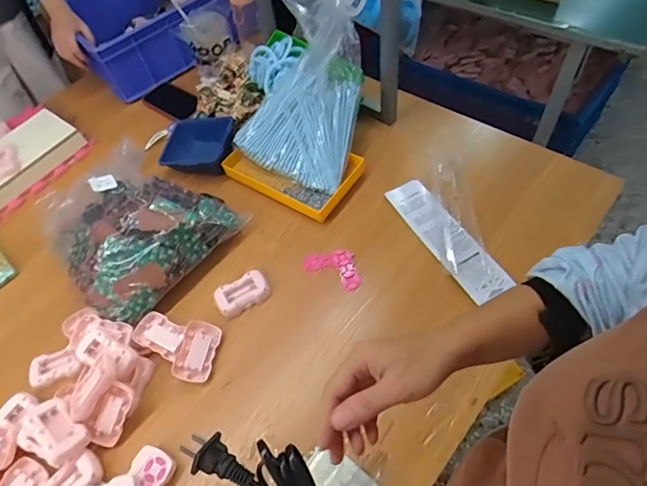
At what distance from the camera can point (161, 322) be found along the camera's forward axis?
0.677 metres

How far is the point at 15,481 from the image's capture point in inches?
22.57

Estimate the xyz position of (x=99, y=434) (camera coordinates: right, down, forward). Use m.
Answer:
(-0.313, 0.268, 0.599)

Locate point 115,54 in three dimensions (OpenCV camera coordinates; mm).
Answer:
(-451, -409, 927)

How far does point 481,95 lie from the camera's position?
1410mm

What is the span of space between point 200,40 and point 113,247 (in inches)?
20.48

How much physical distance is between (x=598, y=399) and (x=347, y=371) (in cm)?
17.5

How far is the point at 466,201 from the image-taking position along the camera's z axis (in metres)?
0.767

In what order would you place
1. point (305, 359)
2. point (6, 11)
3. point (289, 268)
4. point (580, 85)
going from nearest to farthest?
1. point (305, 359)
2. point (289, 268)
3. point (6, 11)
4. point (580, 85)

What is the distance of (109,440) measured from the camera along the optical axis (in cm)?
60.1

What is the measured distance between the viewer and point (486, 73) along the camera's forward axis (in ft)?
5.158

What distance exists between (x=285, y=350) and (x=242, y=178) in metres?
0.348

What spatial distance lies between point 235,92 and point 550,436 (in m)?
0.836

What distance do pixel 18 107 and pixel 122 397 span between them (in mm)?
1215

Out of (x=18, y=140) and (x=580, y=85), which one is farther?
(x=580, y=85)

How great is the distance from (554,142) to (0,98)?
6.713 ft

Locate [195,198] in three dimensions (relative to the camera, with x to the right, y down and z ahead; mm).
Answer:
(-224, -77, 752)

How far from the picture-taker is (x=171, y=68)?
1.003 metres

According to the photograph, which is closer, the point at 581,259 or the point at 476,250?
the point at 581,259

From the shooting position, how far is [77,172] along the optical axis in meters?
0.873

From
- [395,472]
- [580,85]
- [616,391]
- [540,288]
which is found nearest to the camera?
[616,391]

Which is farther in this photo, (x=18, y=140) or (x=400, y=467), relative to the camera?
(x=18, y=140)

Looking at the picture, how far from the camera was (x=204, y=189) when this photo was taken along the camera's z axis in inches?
34.30
